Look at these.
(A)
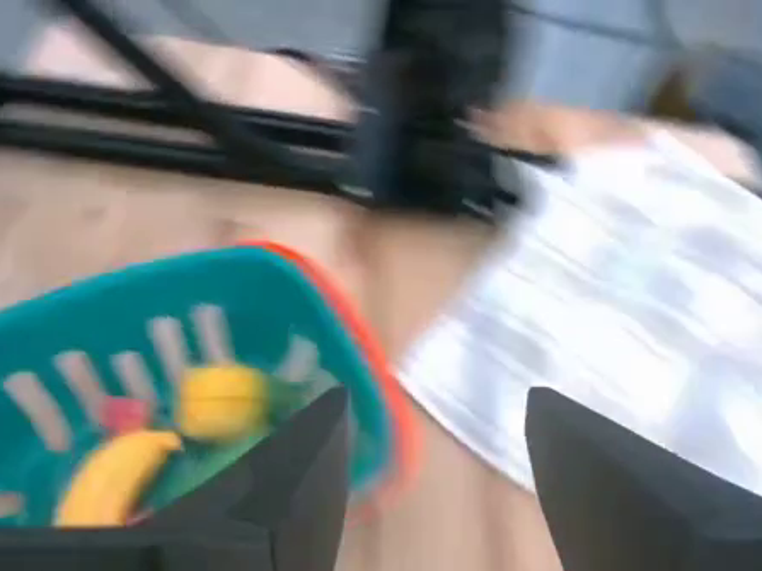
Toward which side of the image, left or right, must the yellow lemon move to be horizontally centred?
right
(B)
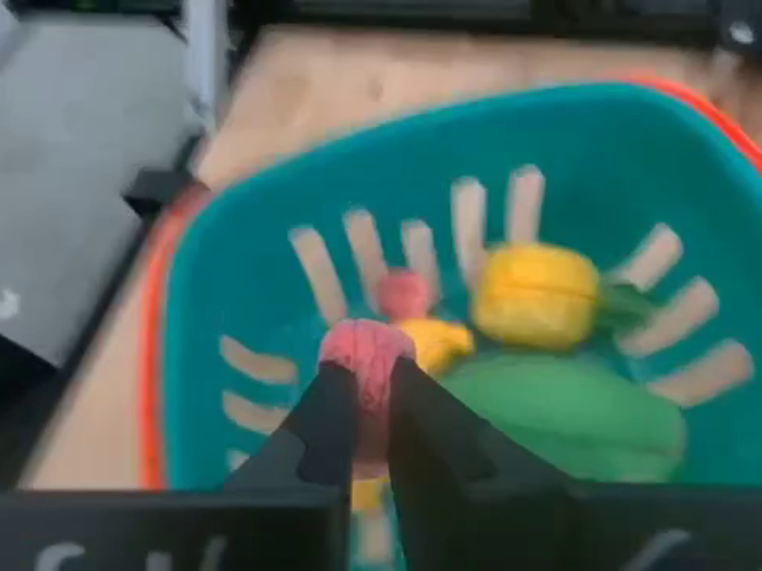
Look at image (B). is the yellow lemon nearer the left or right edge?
right
